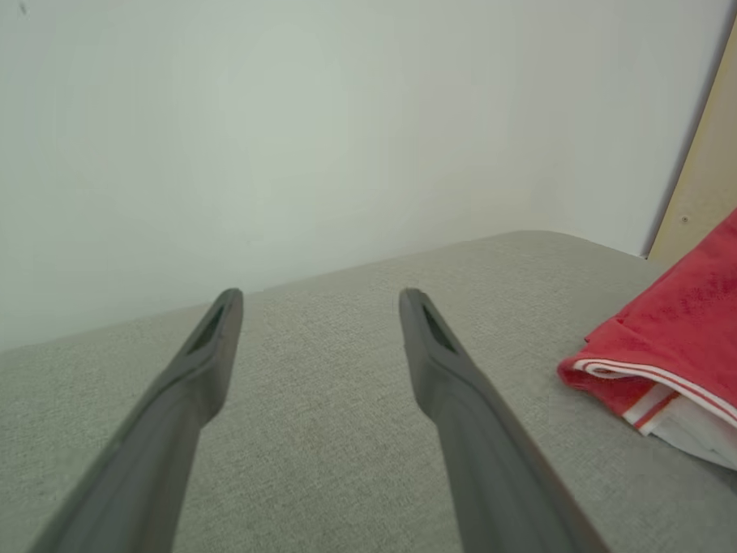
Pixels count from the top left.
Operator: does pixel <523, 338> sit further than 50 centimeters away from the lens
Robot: no
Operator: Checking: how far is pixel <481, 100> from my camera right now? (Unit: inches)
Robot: 24.7 inches.
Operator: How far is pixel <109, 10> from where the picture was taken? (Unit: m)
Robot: I'd estimate 0.316 meters.
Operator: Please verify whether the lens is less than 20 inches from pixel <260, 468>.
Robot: yes
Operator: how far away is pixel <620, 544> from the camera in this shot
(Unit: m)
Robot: 0.178 meters from the camera.
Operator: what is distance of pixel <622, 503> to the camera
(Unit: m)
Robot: It's about 0.197 meters away.
